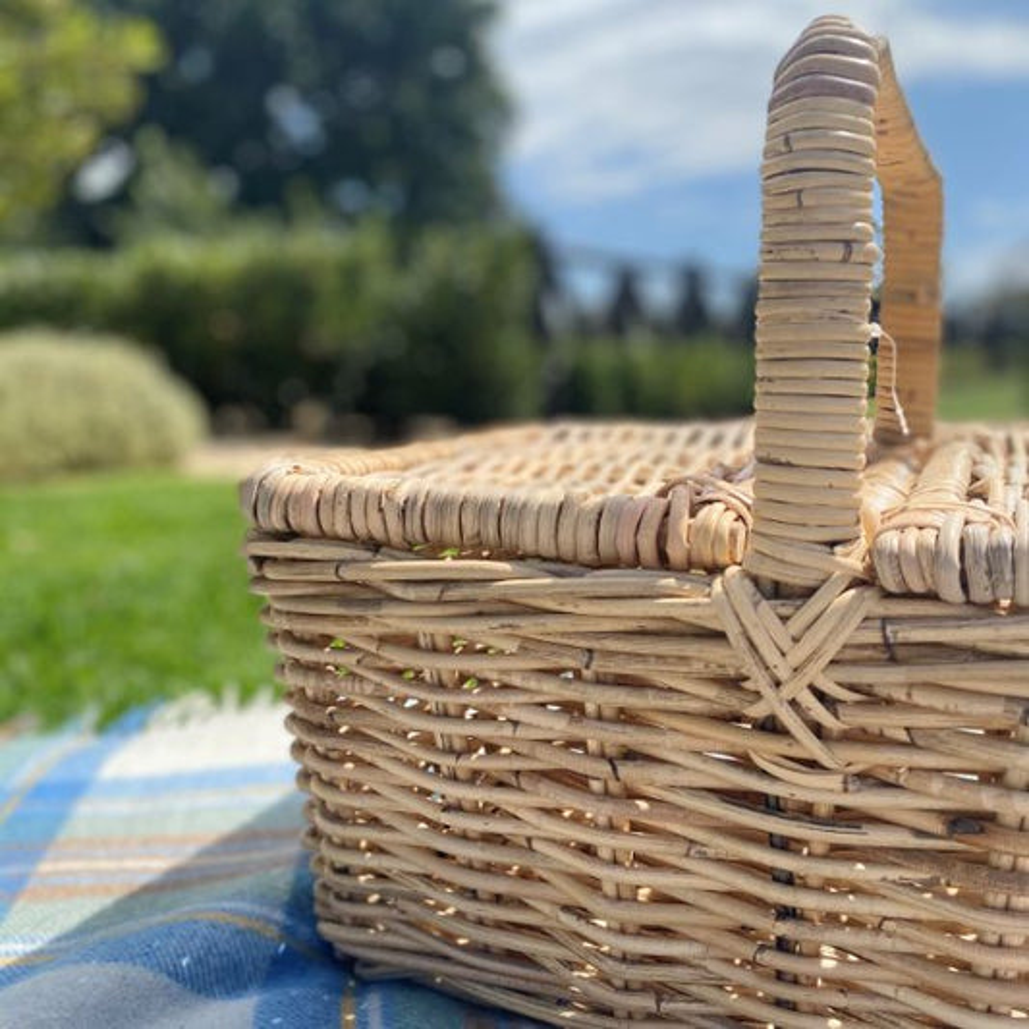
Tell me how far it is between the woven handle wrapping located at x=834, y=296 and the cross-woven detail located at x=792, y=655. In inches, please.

Measured point to point, the woven handle wrapping located at x=834, y=296 and the cross-woven detail located at x=792, y=655 are 4.6 inches apart.

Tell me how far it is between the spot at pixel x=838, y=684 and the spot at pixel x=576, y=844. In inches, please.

Measured point to point, the spot at pixel x=838, y=684 and the spot at pixel x=576, y=844 are 4.0 inches apart.

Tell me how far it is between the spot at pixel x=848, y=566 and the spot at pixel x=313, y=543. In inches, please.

Measured point to point, the spot at pixel x=848, y=566 and the spot at pixel x=313, y=543 are 6.9 inches apart.

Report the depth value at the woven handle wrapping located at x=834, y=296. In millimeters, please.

The woven handle wrapping located at x=834, y=296 sits 527 millimeters from the camera.

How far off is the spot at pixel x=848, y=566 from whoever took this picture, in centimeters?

The range from the camera to the spot at pixel x=848, y=566 is 52.8 centimeters.

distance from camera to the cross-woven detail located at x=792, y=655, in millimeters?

In this image, the depth of the cross-woven detail located at x=792, y=655 is roughly 528 millimeters.

